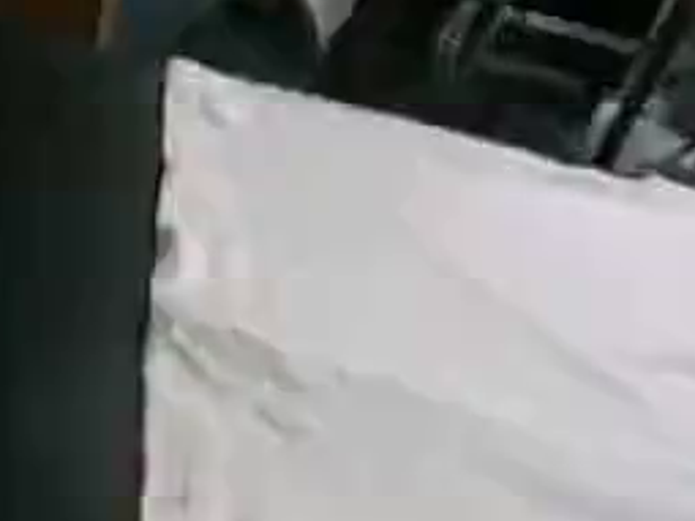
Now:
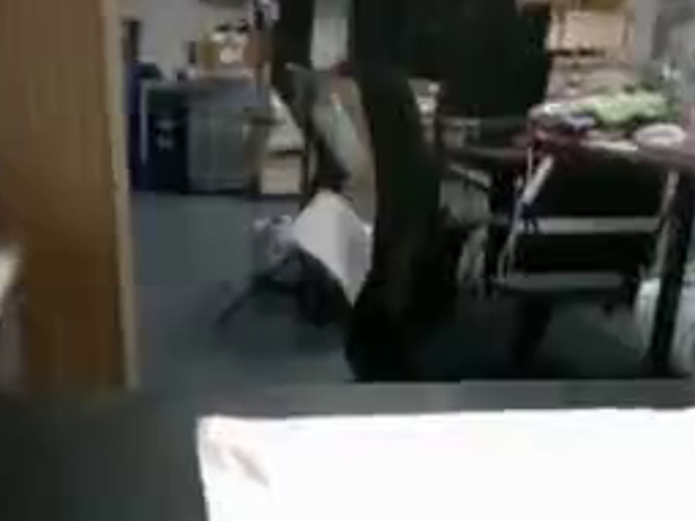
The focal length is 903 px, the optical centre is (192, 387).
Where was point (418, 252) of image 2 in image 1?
[406, 5]
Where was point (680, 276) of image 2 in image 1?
[640, 106]
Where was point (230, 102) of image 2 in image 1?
out of view
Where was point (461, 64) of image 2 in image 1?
out of view
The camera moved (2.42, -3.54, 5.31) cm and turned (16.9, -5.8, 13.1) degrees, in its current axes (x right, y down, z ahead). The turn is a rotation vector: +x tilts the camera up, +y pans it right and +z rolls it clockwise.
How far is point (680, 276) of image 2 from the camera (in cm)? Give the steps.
In image 1: (640, 106)
Lens distortion: small
Without the rotation = (640, 106) rotated by (-16.9, 5.8, -13.1) degrees = (681, 270)
Disparity in y = 270 - 276 = -6 px, too small to triangulate
Depth by eye ~ 243.6 cm
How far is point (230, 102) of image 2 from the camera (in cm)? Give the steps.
In image 1: out of view, so can't triangulate
Depth by eye ~ 609.3 cm
